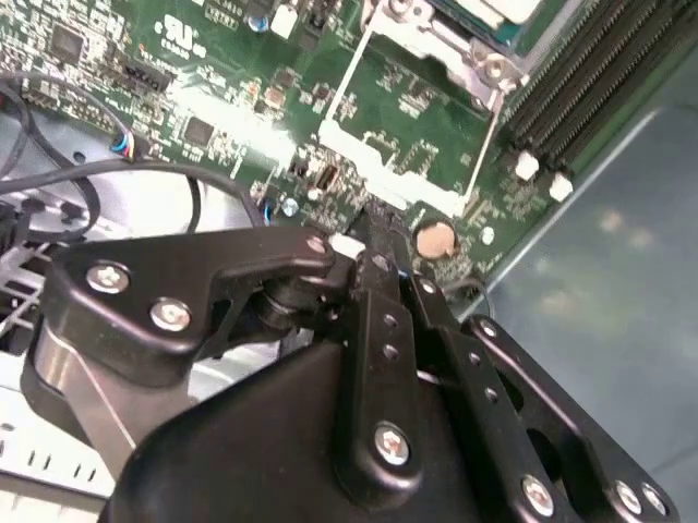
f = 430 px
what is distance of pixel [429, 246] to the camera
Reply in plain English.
The distance between the lens and pixel [429, 246] is 21.8 centimeters.

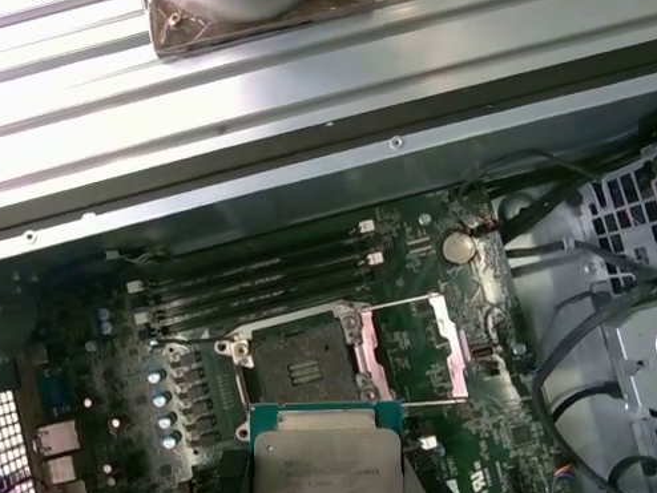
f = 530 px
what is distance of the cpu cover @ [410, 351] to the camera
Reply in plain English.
The distance between the lens and the cpu cover @ [410, 351] is 33.4 centimeters.

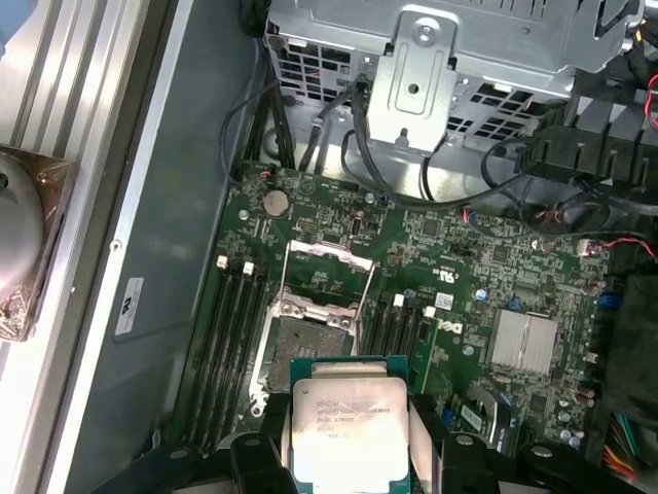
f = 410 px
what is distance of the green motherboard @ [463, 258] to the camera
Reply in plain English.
The distance between the lens and the green motherboard @ [463, 258] is 31.9 centimeters.

